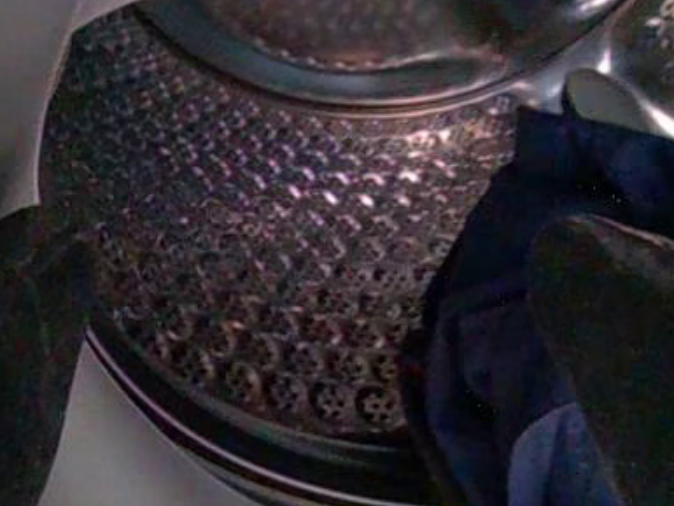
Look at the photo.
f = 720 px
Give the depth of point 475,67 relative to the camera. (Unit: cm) 62.5 centimetres
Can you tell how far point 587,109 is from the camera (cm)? 53.6 centimetres
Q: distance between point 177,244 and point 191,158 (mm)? 86 millimetres
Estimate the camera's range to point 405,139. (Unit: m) 0.610 metres
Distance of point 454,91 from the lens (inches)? 25.0 inches
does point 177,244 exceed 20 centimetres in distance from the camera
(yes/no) yes
